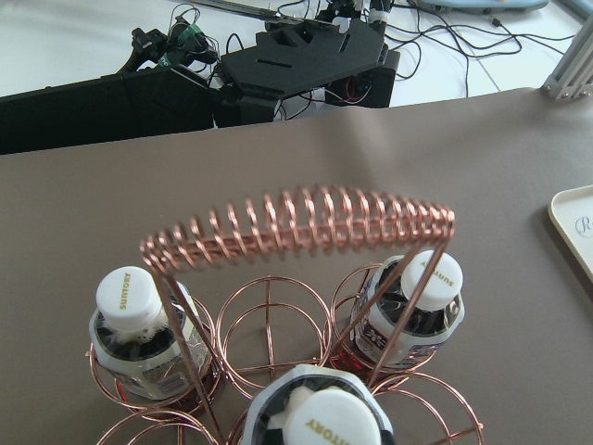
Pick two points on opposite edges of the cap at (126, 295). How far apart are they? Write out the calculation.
Real size ≈ 3.4 cm
Edges: (117, 269), (138, 329)
Apparent size = √((138 - 117)² + (329 - 269)²) = 64 px
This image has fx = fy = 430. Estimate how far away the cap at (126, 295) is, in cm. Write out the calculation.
Distance = focal length × real size / apparent size = 430 × 3.4 / 64 = 22.8 cm
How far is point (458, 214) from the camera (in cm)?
52.5
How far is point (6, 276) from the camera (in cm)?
44.8
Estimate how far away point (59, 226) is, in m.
0.483
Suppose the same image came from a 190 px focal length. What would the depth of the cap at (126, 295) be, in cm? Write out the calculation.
Distance = focal length × real size / apparent size = 190 × 3.4 / 64 = 10.1 cm
